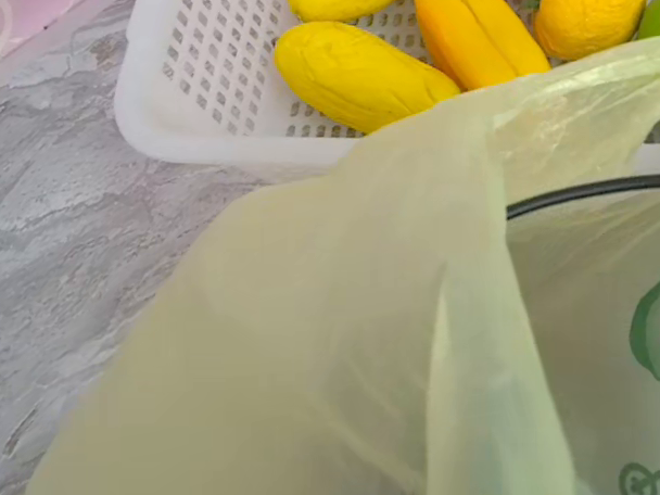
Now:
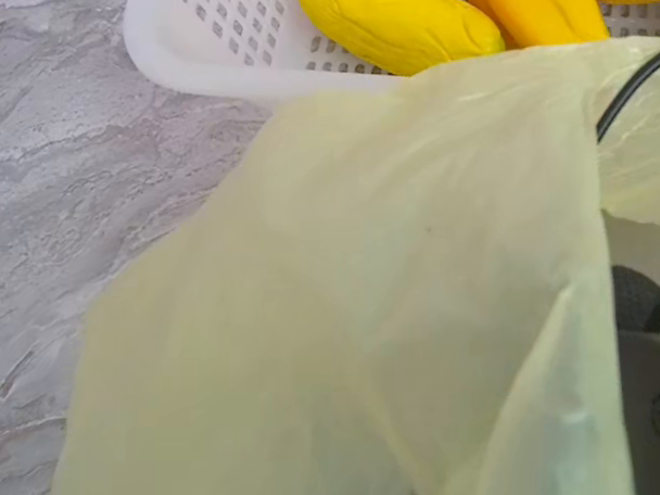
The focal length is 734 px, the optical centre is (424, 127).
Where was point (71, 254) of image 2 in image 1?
[71, 316]
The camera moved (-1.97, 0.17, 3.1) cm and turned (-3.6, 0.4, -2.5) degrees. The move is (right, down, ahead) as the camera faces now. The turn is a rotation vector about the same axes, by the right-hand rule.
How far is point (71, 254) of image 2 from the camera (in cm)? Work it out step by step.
Same point in image 1: (71, 316)
Lens distortion: small, but non-square pixels can throw off triangulation
Depth ≈ 38.6 cm
